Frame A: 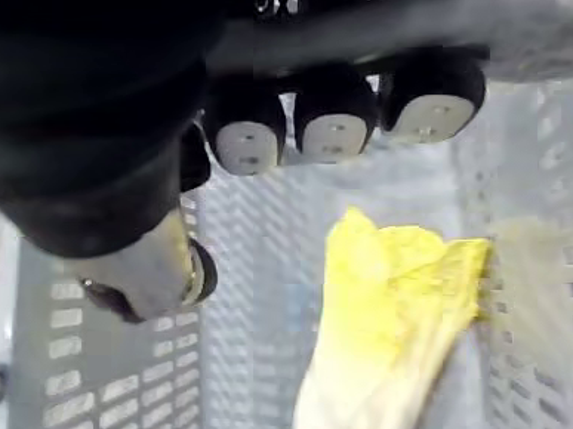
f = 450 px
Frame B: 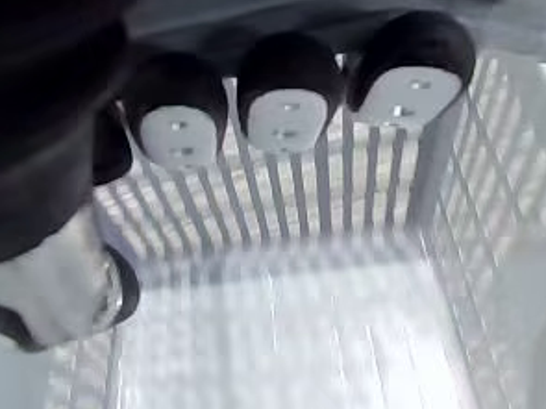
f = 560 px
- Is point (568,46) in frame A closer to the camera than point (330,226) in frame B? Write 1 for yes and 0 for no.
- 1
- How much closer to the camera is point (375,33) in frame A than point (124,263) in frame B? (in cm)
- 3.4 centimetres.
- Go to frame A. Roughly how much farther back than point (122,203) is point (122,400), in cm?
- 19.5 centimetres.
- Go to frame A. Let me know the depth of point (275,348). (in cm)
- 35.5 centimetres.
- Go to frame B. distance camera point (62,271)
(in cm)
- 7.7 centimetres.
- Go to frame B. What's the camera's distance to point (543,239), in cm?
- 20.6 centimetres.
